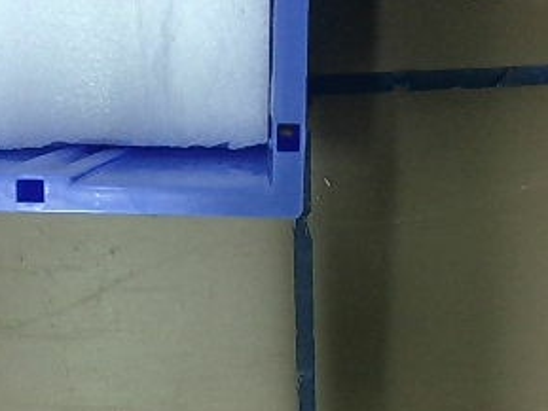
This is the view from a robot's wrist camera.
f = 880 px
So how far away from us is point (217, 358) in this picture? I need it in metres. A rough figure will do. Format: JSON
Answer:
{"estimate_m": 0.48}
camera to point (230, 86) distance pls
I need it in metres. A rough figure will do. Format: JSON
Answer:
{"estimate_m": 0.42}
Distance of point (366, 241) from the lens? I need it in metres. A rough figure will do. Format: JSON
Answer:
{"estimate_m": 0.47}
How far from point (342, 93) is point (395, 29)? I need it in metres. A rough figure will do. Format: JSON
Answer:
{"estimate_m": 0.04}
Point (442, 239) — depth? I need it in metres. A rough figure will do. Format: JSON
Answer:
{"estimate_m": 0.47}
How far back from the lens is point (139, 286)? I need it in metres. A rough figure will do. Format: JSON
Answer:
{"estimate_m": 0.47}
What's the depth of point (342, 93) in this frame? I need it in metres. A rough figure will do. Format: JSON
Answer:
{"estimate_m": 0.46}
